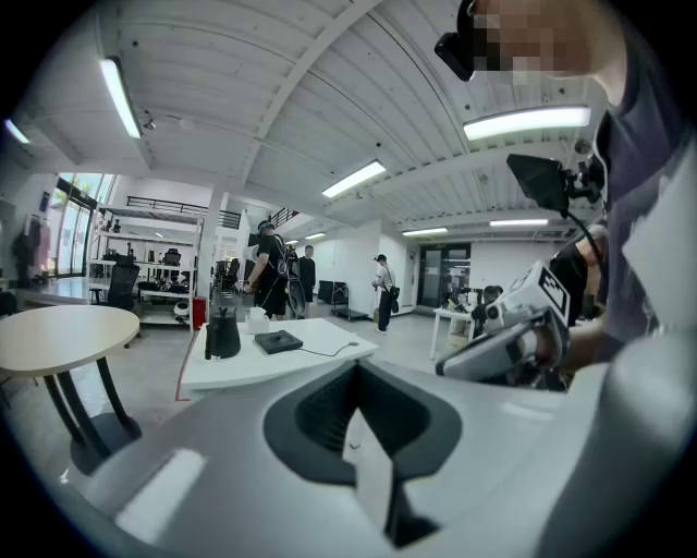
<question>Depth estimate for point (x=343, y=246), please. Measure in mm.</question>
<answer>About 5259 mm.</answer>
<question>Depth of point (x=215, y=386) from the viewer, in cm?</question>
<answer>About 34.7 cm.</answer>
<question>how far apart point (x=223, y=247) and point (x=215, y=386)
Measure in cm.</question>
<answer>About 891.7 cm.</answer>
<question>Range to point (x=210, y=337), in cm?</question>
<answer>About 46.5 cm.</answer>
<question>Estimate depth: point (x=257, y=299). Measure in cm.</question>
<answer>About 171.3 cm.</answer>
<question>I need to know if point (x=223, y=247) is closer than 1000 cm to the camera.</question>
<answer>Yes.</answer>
